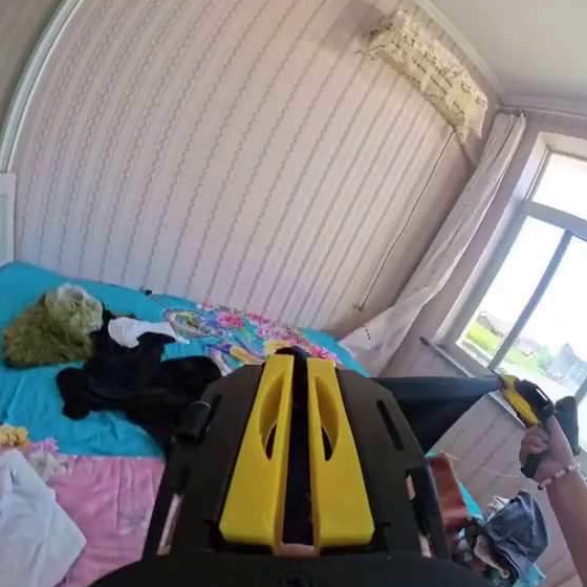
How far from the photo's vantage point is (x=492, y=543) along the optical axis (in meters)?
0.513

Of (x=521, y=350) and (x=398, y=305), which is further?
(x=398, y=305)

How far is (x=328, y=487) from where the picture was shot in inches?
2.42

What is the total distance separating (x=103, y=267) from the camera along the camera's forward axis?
1.468m

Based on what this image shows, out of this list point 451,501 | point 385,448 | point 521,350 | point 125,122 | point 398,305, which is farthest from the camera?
point 398,305

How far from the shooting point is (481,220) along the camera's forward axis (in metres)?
1.998

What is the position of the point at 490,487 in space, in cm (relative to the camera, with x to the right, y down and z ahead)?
(123.5, 114.6, 130.2)

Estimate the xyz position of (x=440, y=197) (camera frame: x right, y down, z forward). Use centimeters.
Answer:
(114.2, -80.1, 214.4)

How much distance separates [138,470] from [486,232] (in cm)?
247.1

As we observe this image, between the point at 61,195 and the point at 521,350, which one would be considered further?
the point at 521,350

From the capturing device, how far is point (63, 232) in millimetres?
1299

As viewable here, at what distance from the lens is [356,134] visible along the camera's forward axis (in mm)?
1709

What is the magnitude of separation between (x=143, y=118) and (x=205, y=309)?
43.73 inches

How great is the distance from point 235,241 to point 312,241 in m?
0.502

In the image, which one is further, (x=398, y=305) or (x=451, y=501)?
(x=398, y=305)

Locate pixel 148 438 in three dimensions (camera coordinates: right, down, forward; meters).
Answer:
(-0.427, 0.397, 0.720)

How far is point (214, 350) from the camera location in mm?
1345

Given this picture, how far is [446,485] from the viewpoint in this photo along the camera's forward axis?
74.1 centimetres

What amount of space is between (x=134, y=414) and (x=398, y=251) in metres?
2.063

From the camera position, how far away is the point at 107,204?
135.8cm

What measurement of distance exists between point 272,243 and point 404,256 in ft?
3.564

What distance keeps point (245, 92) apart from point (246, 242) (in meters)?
0.847

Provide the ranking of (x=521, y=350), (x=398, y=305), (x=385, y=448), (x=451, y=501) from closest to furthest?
(x=385, y=448)
(x=451, y=501)
(x=521, y=350)
(x=398, y=305)
